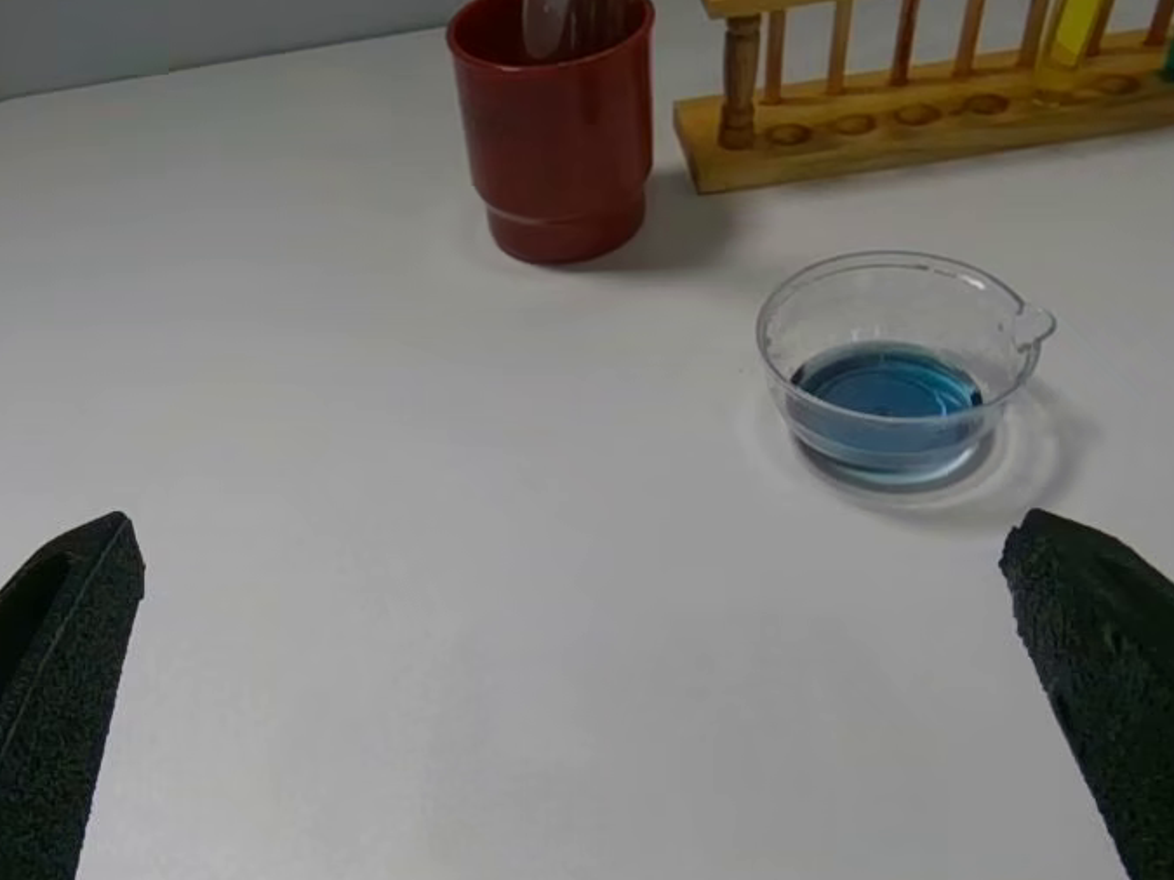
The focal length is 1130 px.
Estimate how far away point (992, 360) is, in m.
0.395
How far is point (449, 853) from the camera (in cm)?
30.9
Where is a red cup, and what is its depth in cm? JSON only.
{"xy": [552, 113], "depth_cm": 42.7}
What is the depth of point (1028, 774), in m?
0.300
